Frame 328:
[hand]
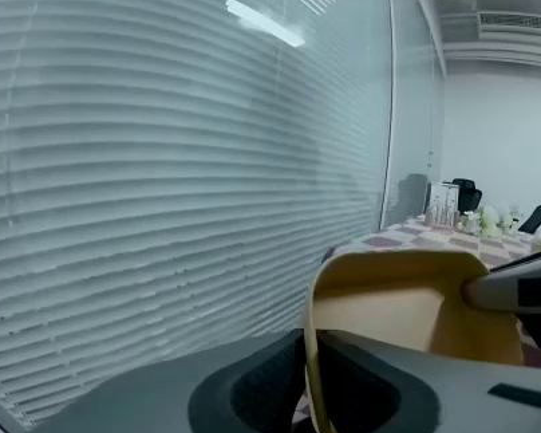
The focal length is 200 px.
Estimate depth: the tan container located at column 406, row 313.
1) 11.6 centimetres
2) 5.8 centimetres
1

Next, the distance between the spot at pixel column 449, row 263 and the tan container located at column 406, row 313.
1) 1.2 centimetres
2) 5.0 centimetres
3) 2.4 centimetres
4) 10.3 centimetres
2

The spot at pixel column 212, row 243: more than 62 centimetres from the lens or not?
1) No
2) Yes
1

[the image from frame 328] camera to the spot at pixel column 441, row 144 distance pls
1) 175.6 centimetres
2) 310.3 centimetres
1

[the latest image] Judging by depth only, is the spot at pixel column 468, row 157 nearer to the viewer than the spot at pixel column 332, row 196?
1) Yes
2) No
2

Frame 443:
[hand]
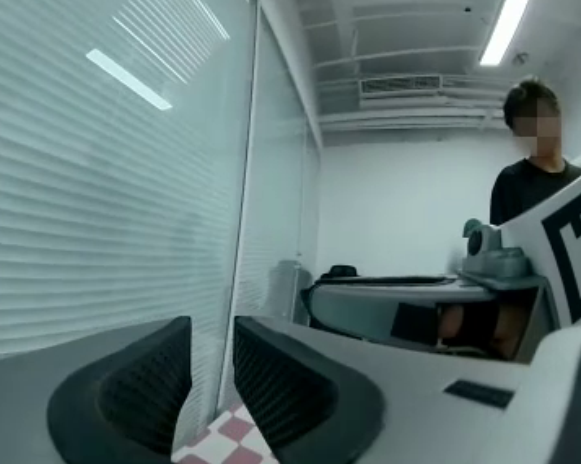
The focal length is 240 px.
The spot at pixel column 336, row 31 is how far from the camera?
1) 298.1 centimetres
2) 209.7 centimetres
2

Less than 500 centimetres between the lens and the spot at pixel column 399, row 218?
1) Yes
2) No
1

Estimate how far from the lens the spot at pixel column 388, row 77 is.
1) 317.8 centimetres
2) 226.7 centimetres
2

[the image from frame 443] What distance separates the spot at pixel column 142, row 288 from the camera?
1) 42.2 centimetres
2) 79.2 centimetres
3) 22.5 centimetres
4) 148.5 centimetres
1

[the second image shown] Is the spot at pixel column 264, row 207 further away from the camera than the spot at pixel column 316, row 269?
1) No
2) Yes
1

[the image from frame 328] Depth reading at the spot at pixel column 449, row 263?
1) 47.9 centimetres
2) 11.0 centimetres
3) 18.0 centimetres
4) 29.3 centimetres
2

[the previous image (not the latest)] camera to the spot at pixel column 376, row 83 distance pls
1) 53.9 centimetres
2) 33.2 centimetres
1

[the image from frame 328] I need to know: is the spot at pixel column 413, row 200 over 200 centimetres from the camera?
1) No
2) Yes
1

